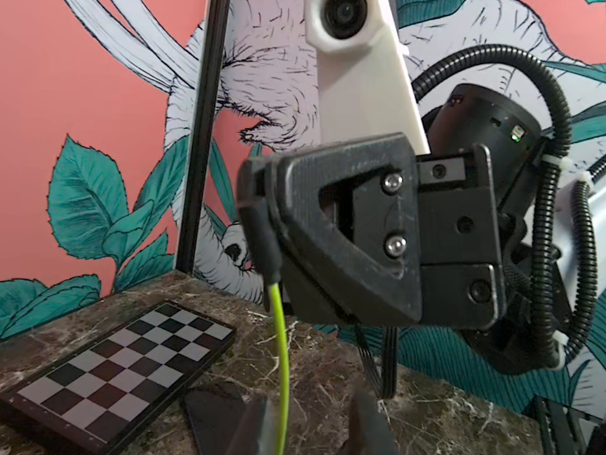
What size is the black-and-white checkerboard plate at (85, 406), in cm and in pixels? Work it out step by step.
Real span ≈ 26.3 cm
Edges: (39, 442), (184, 308)
Span in the image = √((184 - 39)² + (442 - 308)²) = 197 px
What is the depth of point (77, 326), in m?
0.644
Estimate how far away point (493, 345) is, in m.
0.237
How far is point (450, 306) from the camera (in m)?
0.149
